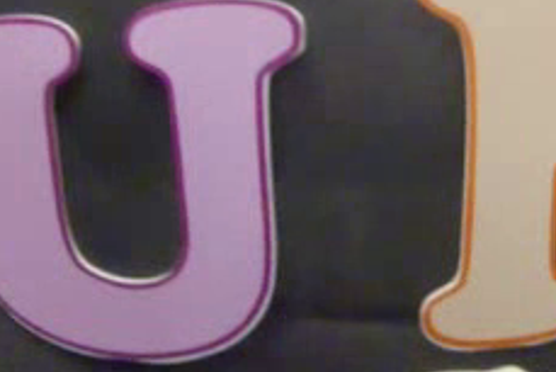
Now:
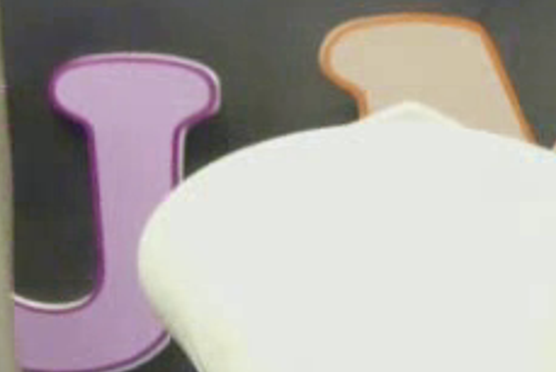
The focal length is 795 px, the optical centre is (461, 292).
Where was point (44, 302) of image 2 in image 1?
[122, 275]
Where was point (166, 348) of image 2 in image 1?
[258, 326]
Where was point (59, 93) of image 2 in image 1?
[134, 42]
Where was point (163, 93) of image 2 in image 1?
[244, 36]
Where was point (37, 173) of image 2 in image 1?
[121, 132]
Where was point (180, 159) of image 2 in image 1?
[265, 108]
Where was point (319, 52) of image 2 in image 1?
out of view
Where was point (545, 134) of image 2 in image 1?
out of view
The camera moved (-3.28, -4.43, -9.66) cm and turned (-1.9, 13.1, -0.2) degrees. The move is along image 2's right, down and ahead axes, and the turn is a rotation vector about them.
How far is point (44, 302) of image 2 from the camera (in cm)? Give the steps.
Match in image 1: (122, 275)
Lens distortion: too large to triangulate
Estimated depth ≈ 58.9 cm
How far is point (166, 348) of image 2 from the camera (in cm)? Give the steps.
Match in image 1: (258, 326)
Lens distortion: too large to triangulate
Estimated depth ≈ 63.4 cm
